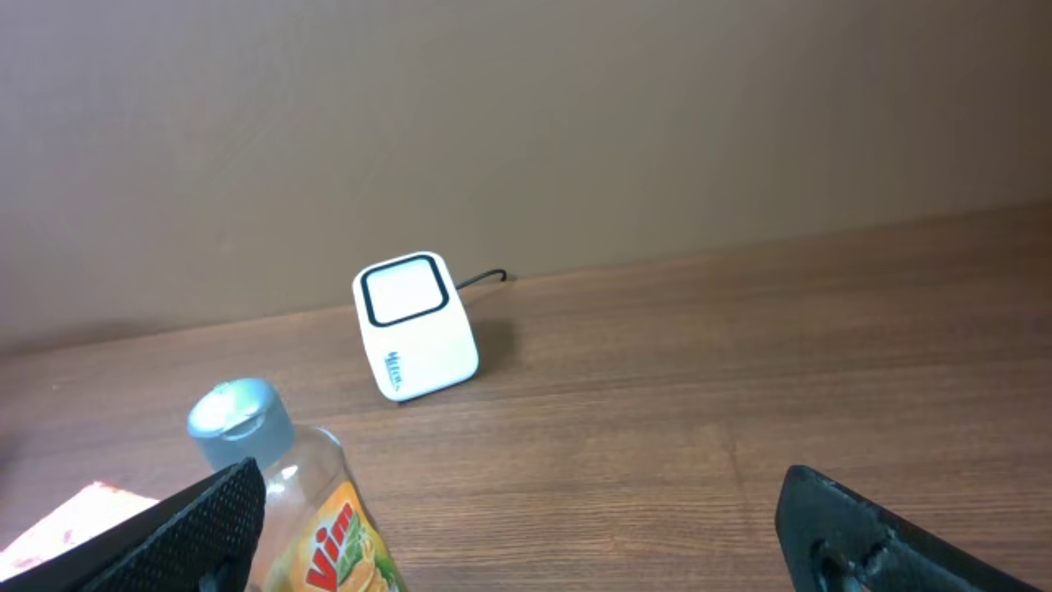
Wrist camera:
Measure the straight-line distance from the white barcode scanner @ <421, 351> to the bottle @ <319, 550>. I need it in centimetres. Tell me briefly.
Between the white barcode scanner @ <421, 351> and the bottle @ <319, 550>, the distance is 24.8 centimeters.
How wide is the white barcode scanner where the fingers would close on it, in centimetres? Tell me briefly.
Width-wise, the white barcode scanner comes in at 8.7 centimeters.
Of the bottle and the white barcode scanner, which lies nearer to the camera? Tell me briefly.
Depth-wise, of the bottle and the white barcode scanner, the nearer is the bottle.
